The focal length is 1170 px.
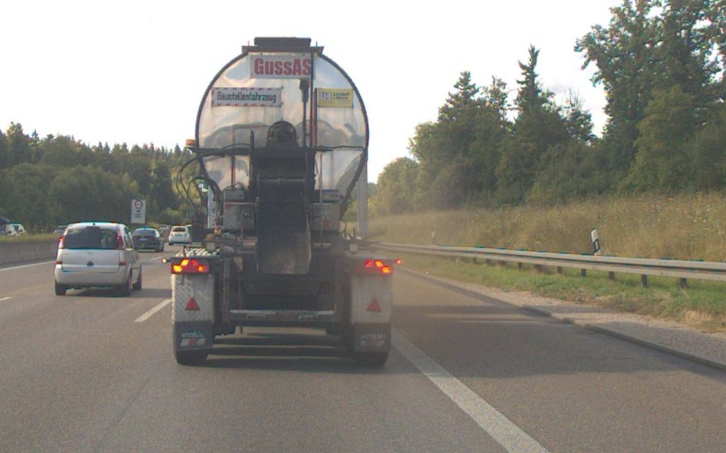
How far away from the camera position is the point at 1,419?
903 centimetres

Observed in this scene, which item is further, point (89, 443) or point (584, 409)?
point (584, 409)

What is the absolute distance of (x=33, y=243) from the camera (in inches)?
2015

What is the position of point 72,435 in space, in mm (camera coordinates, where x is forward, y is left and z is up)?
(8413, 2113, -1456)

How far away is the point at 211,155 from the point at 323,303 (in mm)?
2035

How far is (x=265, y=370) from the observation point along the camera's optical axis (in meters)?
12.6

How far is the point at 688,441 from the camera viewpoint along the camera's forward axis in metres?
8.72

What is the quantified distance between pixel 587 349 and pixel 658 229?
17.0 metres

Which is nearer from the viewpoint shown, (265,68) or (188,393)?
(188,393)

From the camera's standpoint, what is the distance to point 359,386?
1137 cm

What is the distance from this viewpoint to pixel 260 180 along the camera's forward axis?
42.5ft

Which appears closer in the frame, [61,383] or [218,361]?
[61,383]

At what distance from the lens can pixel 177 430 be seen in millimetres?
8807

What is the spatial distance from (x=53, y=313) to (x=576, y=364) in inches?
414

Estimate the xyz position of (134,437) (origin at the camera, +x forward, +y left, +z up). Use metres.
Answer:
(8.44, 1.67, -1.47)

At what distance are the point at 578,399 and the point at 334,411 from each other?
2.39 metres

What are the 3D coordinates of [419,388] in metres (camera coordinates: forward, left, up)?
(11.32, -0.54, -1.49)

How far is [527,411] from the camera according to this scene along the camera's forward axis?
1007 centimetres

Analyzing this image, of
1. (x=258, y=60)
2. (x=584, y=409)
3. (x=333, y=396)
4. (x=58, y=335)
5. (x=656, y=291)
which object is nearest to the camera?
(x=584, y=409)

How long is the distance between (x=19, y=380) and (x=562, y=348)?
280 inches

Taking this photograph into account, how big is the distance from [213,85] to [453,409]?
4.75 metres

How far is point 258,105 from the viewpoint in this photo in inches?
520

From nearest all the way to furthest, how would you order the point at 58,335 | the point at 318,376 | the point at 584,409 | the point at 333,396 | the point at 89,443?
the point at 89,443
the point at 584,409
the point at 333,396
the point at 318,376
the point at 58,335
